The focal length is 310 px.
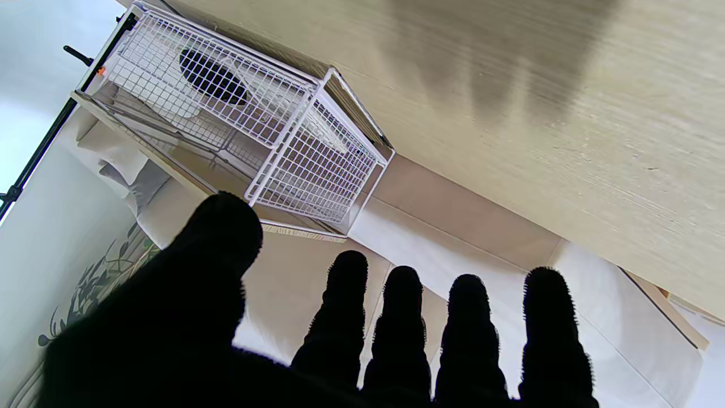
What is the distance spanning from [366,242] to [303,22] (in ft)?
1.149

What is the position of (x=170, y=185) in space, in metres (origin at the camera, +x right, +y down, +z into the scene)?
(-0.437, -0.045, 0.673)

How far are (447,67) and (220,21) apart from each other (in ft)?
0.936

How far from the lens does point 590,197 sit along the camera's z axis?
22.6 centimetres

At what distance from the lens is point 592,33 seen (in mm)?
109

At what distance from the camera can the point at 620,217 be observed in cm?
22.9

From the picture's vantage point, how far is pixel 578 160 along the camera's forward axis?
19.0cm

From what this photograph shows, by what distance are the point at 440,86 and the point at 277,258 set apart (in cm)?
44.2

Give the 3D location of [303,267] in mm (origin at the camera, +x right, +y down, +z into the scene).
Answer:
(-116, 108, 543)

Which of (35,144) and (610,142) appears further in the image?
(35,144)

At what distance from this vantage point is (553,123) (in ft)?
0.559

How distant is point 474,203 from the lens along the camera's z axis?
475 millimetres

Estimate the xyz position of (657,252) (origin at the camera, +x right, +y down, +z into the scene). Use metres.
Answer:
(0.230, 0.037, 0.244)

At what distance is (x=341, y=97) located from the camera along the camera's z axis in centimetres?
33.7

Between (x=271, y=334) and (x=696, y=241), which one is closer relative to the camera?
(x=696, y=241)

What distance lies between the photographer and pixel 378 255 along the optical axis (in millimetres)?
529

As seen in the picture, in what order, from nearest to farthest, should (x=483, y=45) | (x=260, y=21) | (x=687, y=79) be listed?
(x=687, y=79)
(x=483, y=45)
(x=260, y=21)

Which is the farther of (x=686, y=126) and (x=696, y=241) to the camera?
(x=696, y=241)

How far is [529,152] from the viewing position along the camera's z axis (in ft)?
0.707

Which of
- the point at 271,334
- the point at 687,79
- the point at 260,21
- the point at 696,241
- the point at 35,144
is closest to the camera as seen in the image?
the point at 687,79

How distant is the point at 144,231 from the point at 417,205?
0.545m

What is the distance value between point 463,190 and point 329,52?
305mm

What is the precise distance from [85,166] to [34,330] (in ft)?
1.306
